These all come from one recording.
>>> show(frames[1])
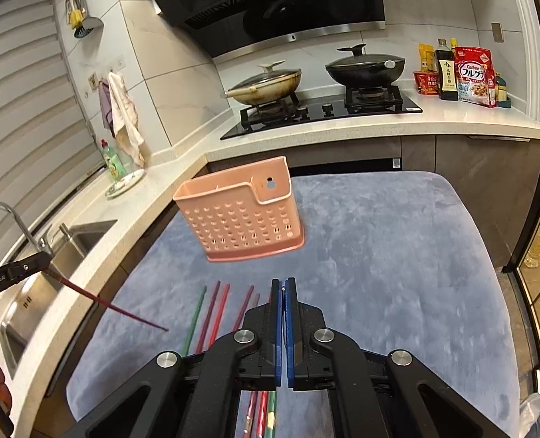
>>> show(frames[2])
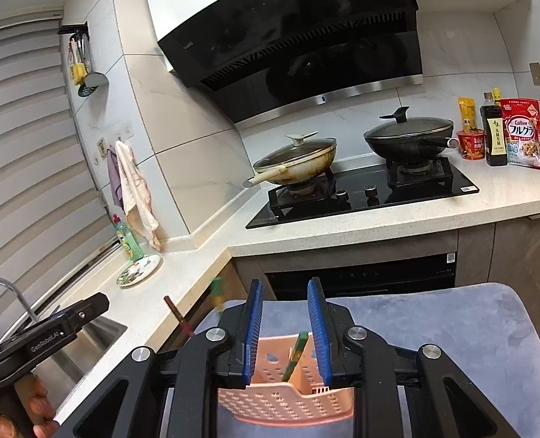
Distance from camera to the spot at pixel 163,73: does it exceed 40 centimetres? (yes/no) Yes
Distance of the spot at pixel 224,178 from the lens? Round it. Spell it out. One hundred seven centimetres
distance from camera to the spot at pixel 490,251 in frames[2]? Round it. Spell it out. Forty-eight centimetres
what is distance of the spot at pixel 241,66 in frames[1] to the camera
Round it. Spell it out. One hundred sixteen centimetres
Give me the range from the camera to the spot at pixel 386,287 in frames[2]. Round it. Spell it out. Sixty-five centimetres
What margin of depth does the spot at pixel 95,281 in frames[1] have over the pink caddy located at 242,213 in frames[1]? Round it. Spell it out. Seven centimetres
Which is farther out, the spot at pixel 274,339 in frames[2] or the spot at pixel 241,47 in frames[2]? The spot at pixel 241,47 in frames[2]
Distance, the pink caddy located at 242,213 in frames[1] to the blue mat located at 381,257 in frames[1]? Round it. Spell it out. Twenty-three centimetres
